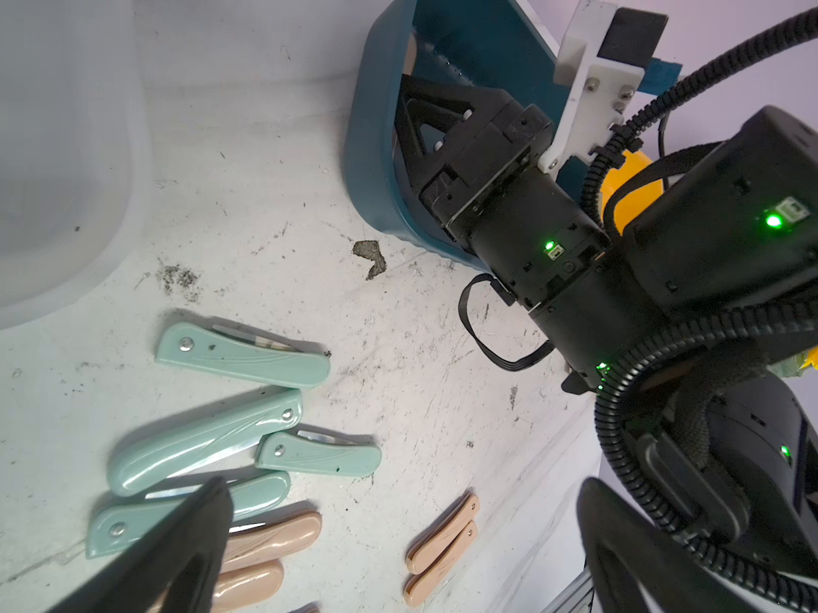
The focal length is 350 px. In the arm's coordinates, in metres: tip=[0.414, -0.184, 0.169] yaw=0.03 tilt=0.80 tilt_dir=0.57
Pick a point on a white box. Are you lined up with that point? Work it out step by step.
White box: pixel (6, 132)
Spot straight below the gripper: (249, 379)
Gap right in the image ≈ -0.085 m
Gap up in the image ≈ 0.110 m
Image right, in the arm's axes = (cos(yaw), sin(yaw)) = (cos(0.03), sin(0.03)) = (1.000, 0.030)
Image up, in the arm's axes = (-sin(yaw), cos(yaw)) = (-0.030, 1.000)
Move = gap right × image right + gap up × image up = -0.085 × (1.000, 0.030) + 0.110 × (-0.030, 1.000) = (-0.088, 0.107) m
Target = tip + move = (0.414, -0.184) + (-0.088, 0.107) = (0.326, -0.077) m
Length of the move = √((-0.088)² + 0.107²) = 0.139 m
Lined up (within 0.02 m)? 0.139 ≥ 0.02, so no
